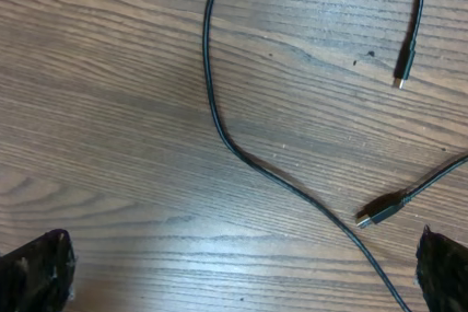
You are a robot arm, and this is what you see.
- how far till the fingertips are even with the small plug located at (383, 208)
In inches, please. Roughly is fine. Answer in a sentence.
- The axial distance from the jaws to the small plug located at (383, 208) is 6 inches.
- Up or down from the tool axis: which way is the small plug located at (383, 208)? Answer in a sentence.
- In the end effector's frame, pointing straight at the small plug located at (383, 208) requires the gripper to move down.
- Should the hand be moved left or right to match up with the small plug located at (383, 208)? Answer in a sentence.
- To grasp the small plug located at (383, 208), the jaws have to slide right.
